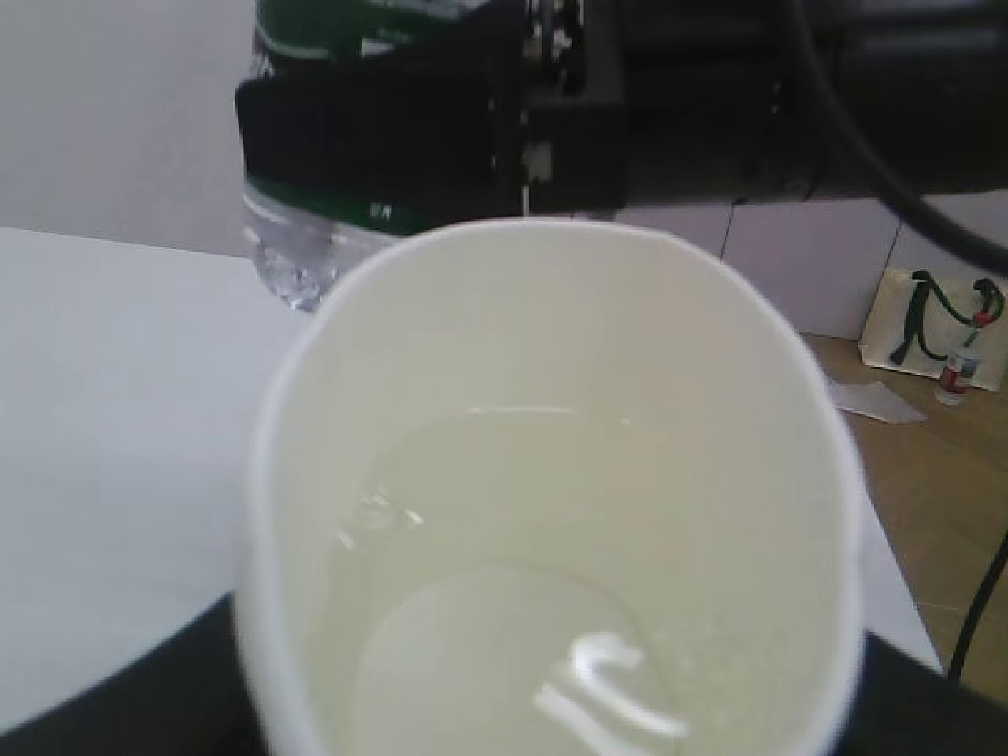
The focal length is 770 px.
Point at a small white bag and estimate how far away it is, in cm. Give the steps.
Location: (937, 323)
Edges: (928, 377), (949, 277)
Apparent span = sqrt((949 - 928)**2 + (377 - 277)**2) = 102 px
Actual span ~ 27.0 cm
Depth = focal length * actual span / apparent span = 770 * 27.0 / 102 = 203.8 cm
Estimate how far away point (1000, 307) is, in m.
1.995
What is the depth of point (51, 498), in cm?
29.2
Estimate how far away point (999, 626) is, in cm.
130.0
